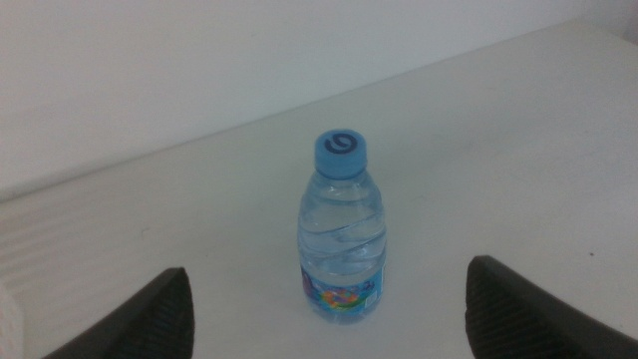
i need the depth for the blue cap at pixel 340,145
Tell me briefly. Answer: About 0.275 metres.
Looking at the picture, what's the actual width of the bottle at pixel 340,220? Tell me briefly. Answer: 0.061 metres wide.
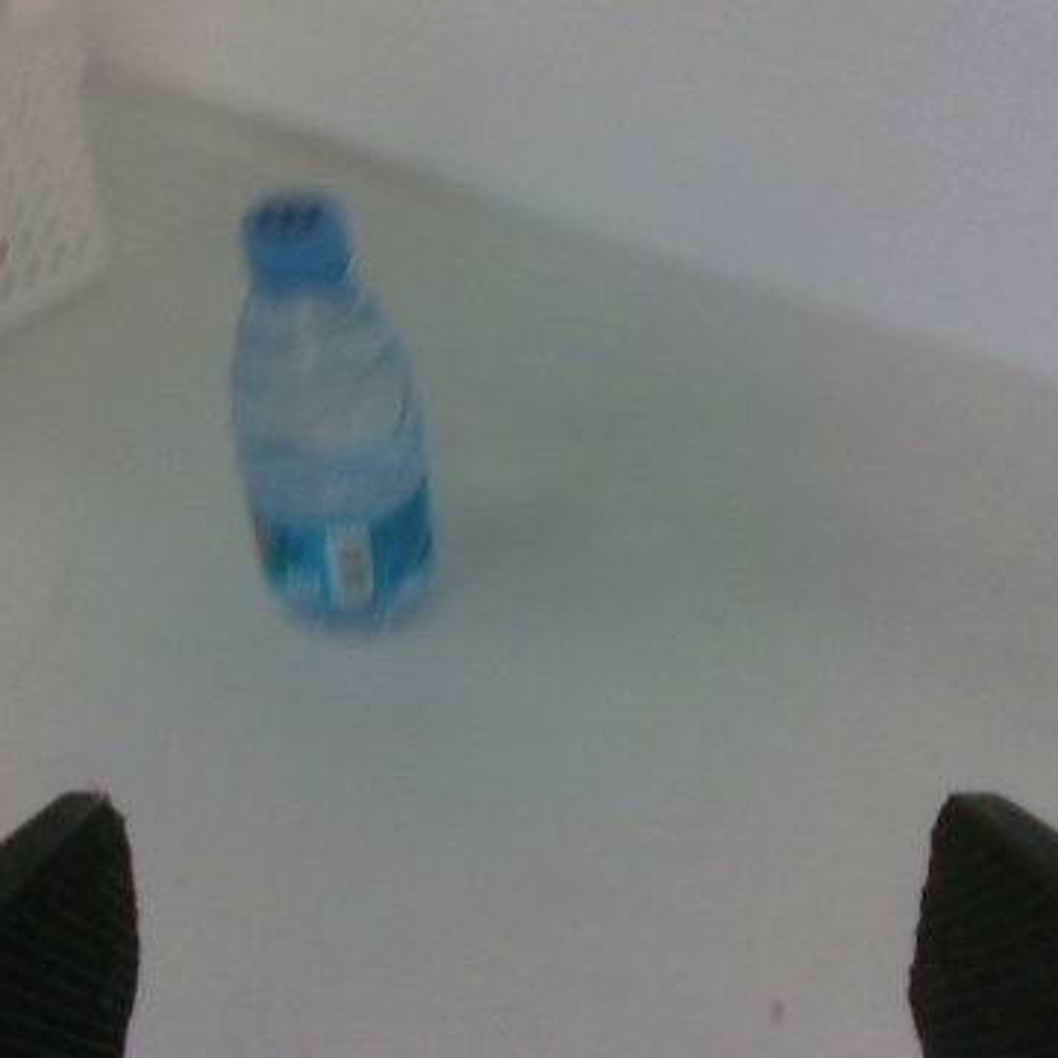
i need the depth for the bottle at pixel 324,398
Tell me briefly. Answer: About 0.412 metres.
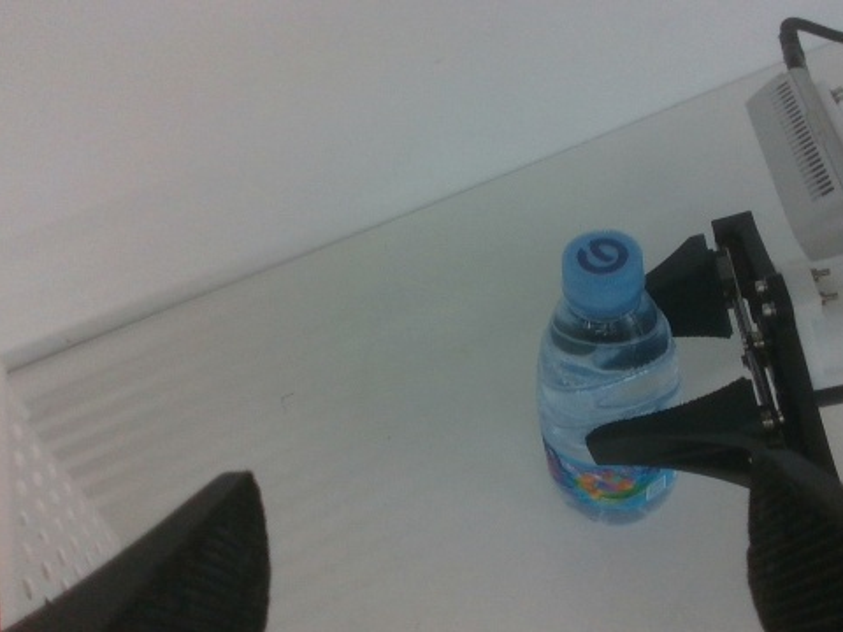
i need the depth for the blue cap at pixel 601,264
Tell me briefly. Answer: About 0.302 metres.
